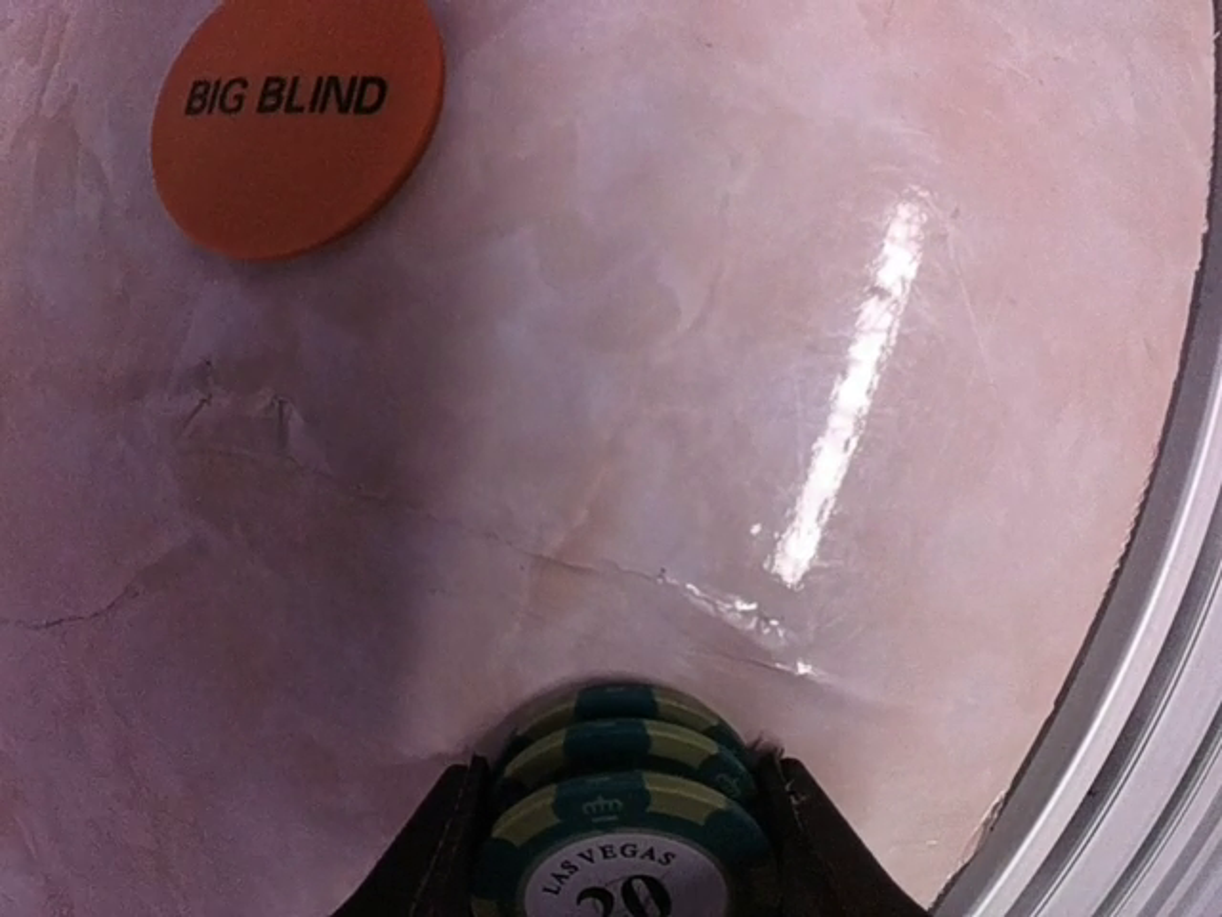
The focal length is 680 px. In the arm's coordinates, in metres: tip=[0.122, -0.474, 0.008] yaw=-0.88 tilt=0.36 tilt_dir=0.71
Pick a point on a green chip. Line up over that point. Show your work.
Green chip: at (638, 841)
Going straight down, the gripper lands at: (621, 793)
Gap right in the image ≈ 0.003 m
Gap up in the image ≈ 0.008 m, ignoring height (the point only appears below the landing spot because of the viewpoint)
Image right, in the arm's axes = (cos(yaw), sin(yaw)) = (cos(-0.88), sin(-0.88)) = (0.637, -0.771)
Image up, in the arm's axes = (-sin(yaw), cos(yaw)) = (0.771, 0.637)
Move = gap right * image right + gap up * image up = 0.003 * (0.637, -0.771) + 0.008 * (0.771, 0.637) = (0.008, 0.003) m
Target = tip + move = (0.122, -0.474) + (0.008, 0.003) = (0.130, -0.471) m
Length of the move = sqrt(0.008^2 + 0.003^2) = 0.009 m
Lined up already (within 0.02 m)? 0.009 < 0.02, so yes
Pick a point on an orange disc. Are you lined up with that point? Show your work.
Orange disc: at (298, 106)
Going straight down, the gripper lands at: (621, 793)
Gap right in the image ≈ -0.044 m
Gap up in the image ≈ 0.104 m
Image right, in the arm's axes = (cos(yaw), sin(yaw)) = (cos(-0.88), sin(-0.88)) = (0.637, -0.771)
Image up, in the arm's axes = (-sin(yaw), cos(yaw)) = (0.771, 0.637)
Move = gap right * image right + gap up * image up = -0.044 * (0.637, -0.771) + 0.104 * (0.771, 0.637) = (0.052, 0.100) m
Target = tip + move = (0.122, -0.474) + (0.052, 0.100) = (0.174, -0.374) m
Length of the move = sqrt(0.052^2 + 0.100^2) = 0.113 m
Lined up (within 0.02 m)? 0.113 >= 0.02, so no
